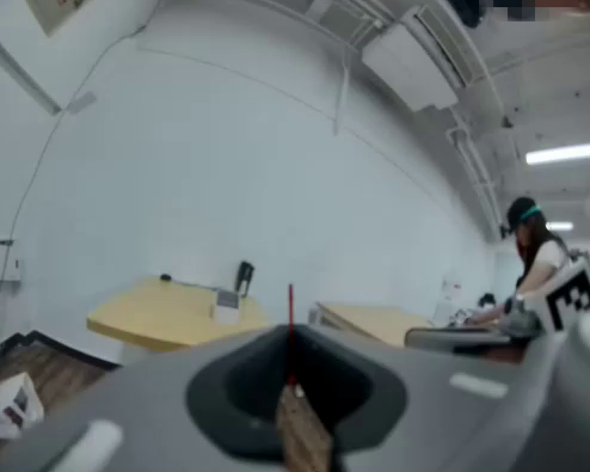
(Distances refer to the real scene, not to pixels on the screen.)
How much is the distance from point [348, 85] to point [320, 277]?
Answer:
That's roughly 176 centimetres.
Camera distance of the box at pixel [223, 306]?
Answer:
It's 56 centimetres away.
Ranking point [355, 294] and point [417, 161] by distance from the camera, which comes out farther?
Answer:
Point [417, 161] is the farther one.
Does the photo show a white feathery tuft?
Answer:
Nope.
